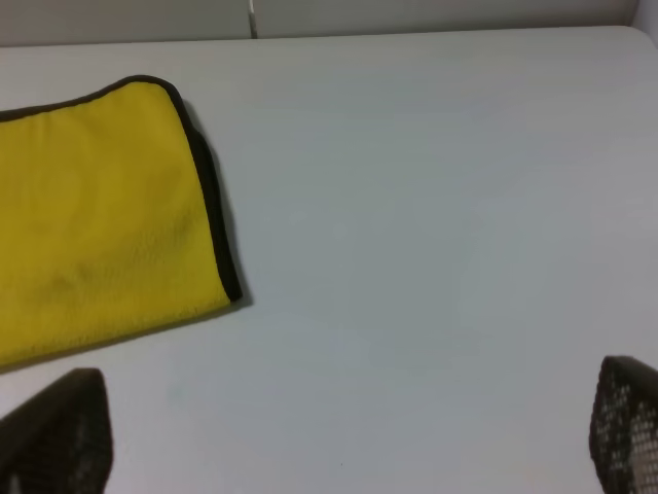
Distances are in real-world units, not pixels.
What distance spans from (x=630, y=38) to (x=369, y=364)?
469mm

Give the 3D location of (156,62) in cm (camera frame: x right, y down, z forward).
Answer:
(-17.8, -18.9, 64.1)

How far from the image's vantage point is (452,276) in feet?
1.48

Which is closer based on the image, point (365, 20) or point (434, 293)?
point (434, 293)

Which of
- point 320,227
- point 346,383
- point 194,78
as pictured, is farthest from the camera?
point 194,78

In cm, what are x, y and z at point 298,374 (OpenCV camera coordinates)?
(-2.1, 8.0, 40.1)

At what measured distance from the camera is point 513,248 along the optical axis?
468 millimetres

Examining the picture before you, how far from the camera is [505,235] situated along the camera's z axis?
1.568 ft

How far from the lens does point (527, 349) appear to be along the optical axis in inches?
16.18

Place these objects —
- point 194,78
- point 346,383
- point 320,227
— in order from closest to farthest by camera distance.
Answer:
point 346,383, point 320,227, point 194,78

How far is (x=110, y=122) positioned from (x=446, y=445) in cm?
37.2

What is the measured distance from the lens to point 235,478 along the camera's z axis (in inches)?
14.10

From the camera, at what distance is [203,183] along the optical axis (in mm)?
480

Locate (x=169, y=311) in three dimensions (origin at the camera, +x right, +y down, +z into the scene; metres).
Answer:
(-0.106, 0.041, 0.410)

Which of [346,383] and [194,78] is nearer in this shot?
[346,383]

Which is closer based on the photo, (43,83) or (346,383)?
(346,383)

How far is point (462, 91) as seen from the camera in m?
0.60

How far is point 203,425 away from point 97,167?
23.1 cm

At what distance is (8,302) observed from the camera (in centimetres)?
41.5

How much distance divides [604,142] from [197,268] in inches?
14.20

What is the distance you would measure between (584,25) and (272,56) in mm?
338

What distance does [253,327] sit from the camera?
426 millimetres

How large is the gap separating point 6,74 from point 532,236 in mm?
530
